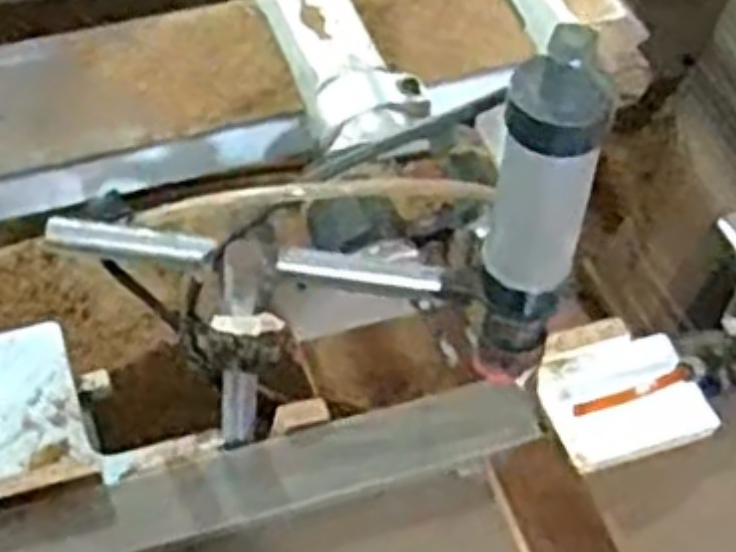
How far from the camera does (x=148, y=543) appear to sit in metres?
0.701

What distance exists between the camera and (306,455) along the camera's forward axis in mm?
743

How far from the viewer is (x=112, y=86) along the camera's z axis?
955mm

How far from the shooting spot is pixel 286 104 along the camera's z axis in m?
0.964

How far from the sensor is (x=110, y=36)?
98.4cm

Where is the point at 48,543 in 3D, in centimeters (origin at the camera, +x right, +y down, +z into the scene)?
(-18.5, 15.4, 69.5)

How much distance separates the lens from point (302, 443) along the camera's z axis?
29.36 inches

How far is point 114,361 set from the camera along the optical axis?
1073mm

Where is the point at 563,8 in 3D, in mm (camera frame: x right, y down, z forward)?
(157, -218, 996)

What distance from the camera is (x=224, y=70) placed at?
3.202 feet

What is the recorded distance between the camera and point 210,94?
3.159 feet

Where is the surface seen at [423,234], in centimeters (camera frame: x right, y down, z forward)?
(3.6, -2.9, 83.3)
